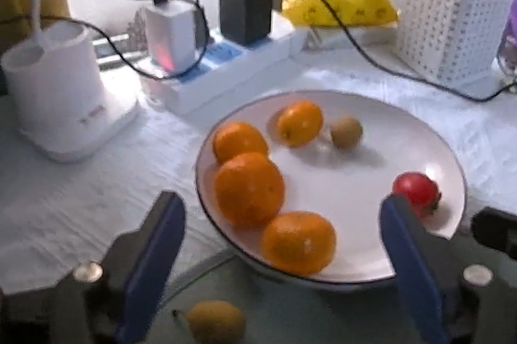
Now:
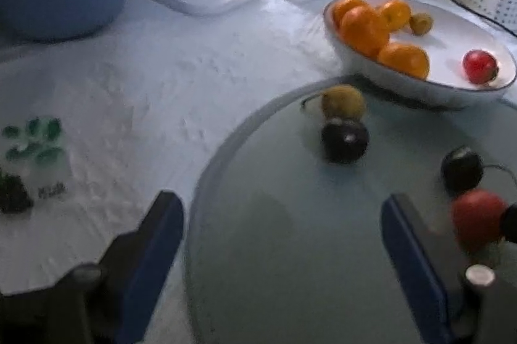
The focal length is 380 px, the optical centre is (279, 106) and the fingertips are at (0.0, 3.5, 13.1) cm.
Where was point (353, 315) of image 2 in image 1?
out of view
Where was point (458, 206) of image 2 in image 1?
out of view
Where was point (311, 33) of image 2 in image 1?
[194, 171]
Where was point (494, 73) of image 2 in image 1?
[434, 203]
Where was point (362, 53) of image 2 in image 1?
[243, 238]
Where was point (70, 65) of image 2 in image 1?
out of view
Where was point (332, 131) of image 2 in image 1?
out of view
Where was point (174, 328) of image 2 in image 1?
out of view
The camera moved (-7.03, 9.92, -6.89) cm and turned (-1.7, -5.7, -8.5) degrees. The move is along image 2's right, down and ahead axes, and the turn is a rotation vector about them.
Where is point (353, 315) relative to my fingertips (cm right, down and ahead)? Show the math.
In image 1: out of view, so can't triangulate
Estimated depth ≈ 14.4 cm
Right of the camera ≈ 3.2 cm
Down from the camera ≈ 9.0 cm
From the fingertips = (right, down, depth) - fingertips = (3.2, 9.0, 14.4) - (0.0, 3.5, 13.1) = (3.2, 5.5, 1.3) cm
Between the fingers? no
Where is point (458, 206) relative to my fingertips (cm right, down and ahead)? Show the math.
In image 1: out of view, so can't triangulate
Estimated depth ≈ 17.8 cm
Right of the camera ≈ 9.4 cm
Down from the camera ≈ 5.2 cm
From the fingertips = (right, down, depth) - fingertips = (9.4, 5.2, 17.8) - (0.0, 3.5, 13.1) = (9.4, 1.7, 4.7) cm
Between the fingers? no
